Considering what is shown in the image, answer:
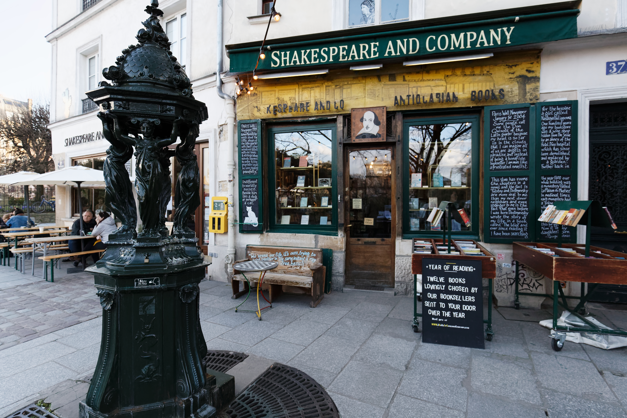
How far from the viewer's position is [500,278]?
5.17 m

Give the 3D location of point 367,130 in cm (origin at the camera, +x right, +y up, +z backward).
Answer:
(99, 143, -587)

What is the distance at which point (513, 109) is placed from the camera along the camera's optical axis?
5168 millimetres

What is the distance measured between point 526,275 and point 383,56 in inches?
169

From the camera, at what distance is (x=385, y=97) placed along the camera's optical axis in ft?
19.0

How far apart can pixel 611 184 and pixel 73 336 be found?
8189 mm

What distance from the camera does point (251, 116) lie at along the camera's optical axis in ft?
21.5

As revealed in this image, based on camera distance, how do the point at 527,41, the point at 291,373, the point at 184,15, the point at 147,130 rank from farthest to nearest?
the point at 184,15, the point at 527,41, the point at 291,373, the point at 147,130

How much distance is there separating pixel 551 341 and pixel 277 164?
17.4 ft

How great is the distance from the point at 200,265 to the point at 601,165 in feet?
20.6

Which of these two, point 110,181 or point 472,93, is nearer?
point 110,181

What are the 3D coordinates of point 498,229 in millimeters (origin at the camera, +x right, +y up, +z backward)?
(3039, -342, -5234)

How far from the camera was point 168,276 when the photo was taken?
2.20 meters

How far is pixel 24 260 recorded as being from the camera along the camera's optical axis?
7.94 metres

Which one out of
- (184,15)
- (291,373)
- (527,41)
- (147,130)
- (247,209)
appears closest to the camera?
(147,130)

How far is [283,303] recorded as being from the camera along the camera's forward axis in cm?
534

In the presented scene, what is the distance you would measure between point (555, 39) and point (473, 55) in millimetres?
1086

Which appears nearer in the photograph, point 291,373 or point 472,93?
point 291,373

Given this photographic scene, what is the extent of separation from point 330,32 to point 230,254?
465 cm

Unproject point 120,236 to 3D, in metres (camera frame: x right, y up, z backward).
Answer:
(-1.43, -0.20, -2.37)

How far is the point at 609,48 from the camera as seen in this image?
488cm

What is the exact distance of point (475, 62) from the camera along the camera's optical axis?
17.6 ft
